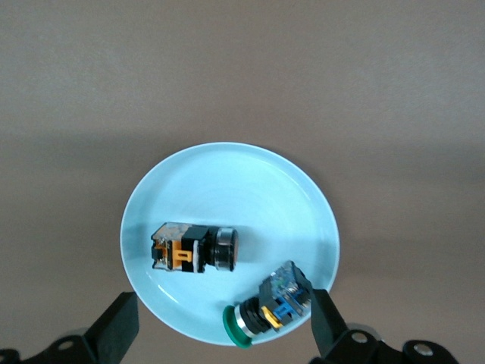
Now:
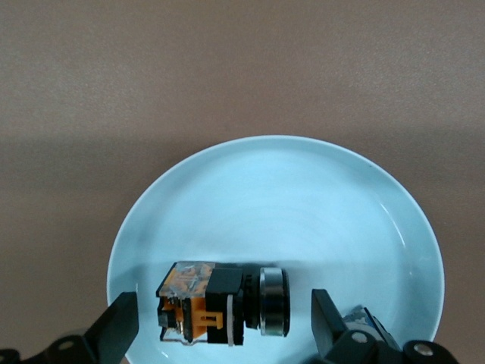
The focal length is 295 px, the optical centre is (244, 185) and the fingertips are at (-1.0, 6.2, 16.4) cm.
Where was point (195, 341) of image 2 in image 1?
[174, 269]
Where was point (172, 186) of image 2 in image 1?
[164, 172]
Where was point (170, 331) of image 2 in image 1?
[159, 262]
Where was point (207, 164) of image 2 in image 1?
[188, 158]
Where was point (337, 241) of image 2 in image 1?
[274, 214]
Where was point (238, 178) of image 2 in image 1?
[209, 168]
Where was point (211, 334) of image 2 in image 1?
[184, 266]
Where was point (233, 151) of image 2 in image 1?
[206, 150]
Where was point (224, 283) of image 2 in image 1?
[194, 234]
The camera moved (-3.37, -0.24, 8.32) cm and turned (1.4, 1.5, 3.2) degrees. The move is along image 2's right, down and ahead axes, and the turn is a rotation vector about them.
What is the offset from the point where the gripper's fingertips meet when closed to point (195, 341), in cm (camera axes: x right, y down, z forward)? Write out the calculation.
Match in image 1: (174, 269)
Lens distortion: small
Corrected for the turn = (174, 269) rotated by (-1.4, -1.5, -3.2) degrees = (170, 281)
Disparity in y = 281 - 341 = -60 px
Pixels from centre = 281 - 185 = 96 px
Depth = (focal length * move down - pixels from centre * move ahead) / disparity = (295 * (-0.24) - 96 * 8.32) / (-60) = (-70.8 - 798.72) / (-60) = -869.52 / (-60) = 14.5 cm
Right of the camera: about -2.5 cm
Down from the camera: about 7.8 cm
From the fingertips = (right, down, depth) - fingertips = (-2.5, 7.8, 14.5) - (-1.0, 6.2, 16.4) = (-1.5, 1.6, -1.9) cm
Would closing now pinch that exact spot? maybe
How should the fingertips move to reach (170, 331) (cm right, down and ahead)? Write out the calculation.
Match in image 1: (159, 262)
Lens distortion: small
Corrected for the turn = (159, 262) rotated by (-1.4, -1.5, -3.2) degrees = (155, 275)
Disparity in y = 275 - 331 = -56 px
Pixels from centre = 275 - 185 = 90 px
Depth = (focal length * move down - pixels from centre * move ahead) / disparity = (295 * (-0.24) - 90 * 8.32) / (-56) = (-70.8 - 748.8) / (-56) = -819.6 / (-56) = 14.6 cm
Right of the camera = (x - centre x) * depth / focal length = (170 - 244) * 14.6 / 295 = -3.7 cm
Down from the camera = (y - centre y) * depth / focal length = (331 - 185) * 14.6 / 295 = 7.2 cm
From the fingertips = (right, down, depth) - fingertips = (-3.7, 7.2, 14.6) - (-1.0, 6.2, 16.4) = (-2.7, 1.0, -1.8) cm
Would closing now pinch that exact spot? maybe
